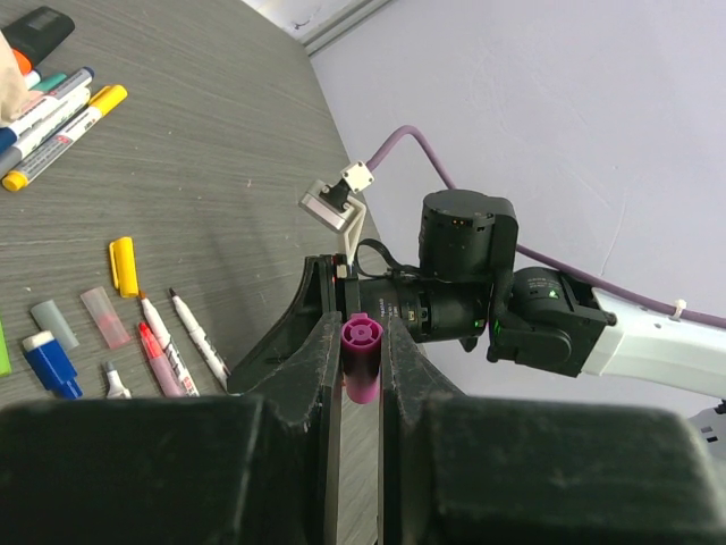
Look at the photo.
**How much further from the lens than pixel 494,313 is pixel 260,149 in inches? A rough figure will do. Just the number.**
8

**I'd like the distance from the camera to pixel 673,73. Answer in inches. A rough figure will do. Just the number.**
25

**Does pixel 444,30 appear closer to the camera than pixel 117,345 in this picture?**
No.

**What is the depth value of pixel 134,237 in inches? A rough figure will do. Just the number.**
13

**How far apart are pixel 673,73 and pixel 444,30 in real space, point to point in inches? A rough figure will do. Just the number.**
14

